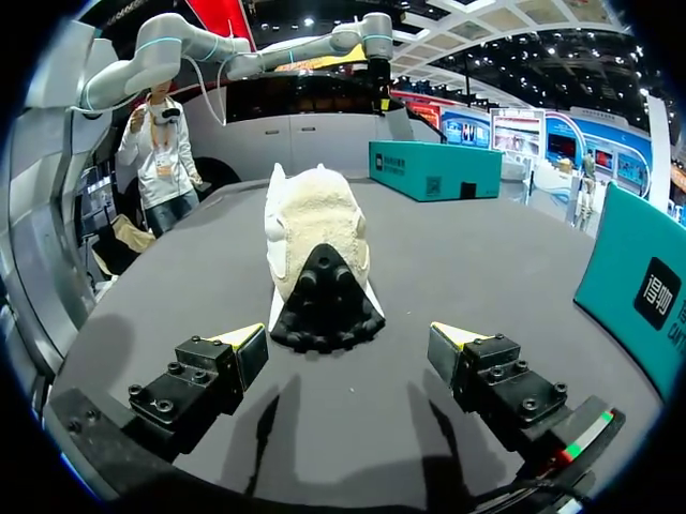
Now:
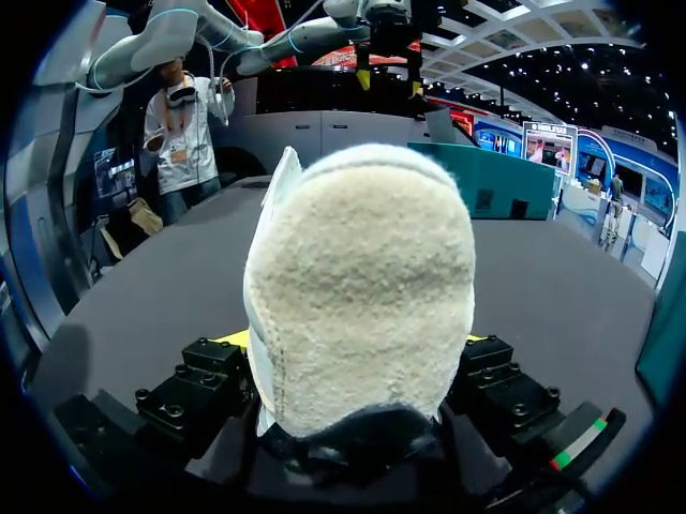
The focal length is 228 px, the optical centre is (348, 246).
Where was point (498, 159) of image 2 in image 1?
[446, 149]
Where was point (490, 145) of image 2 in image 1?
[458, 133]
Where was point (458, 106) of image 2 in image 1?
[424, 98]
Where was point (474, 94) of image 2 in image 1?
[440, 85]
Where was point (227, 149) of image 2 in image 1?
[201, 160]
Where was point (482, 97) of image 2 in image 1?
[448, 88]
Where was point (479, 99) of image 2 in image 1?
[445, 89]
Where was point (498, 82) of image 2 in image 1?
[464, 72]
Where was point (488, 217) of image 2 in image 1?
[438, 200]
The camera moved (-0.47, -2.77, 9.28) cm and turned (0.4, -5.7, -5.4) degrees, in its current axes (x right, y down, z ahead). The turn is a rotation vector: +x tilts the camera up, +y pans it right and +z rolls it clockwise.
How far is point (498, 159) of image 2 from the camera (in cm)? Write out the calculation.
In image 1: (446, 149)
Lens distortion: too large to triangulate
Depth ≈ 34.6 cm
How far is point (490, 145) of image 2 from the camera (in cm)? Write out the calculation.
In image 1: (458, 133)
Lens distortion: too large to triangulate
Depth ≈ 404.1 cm
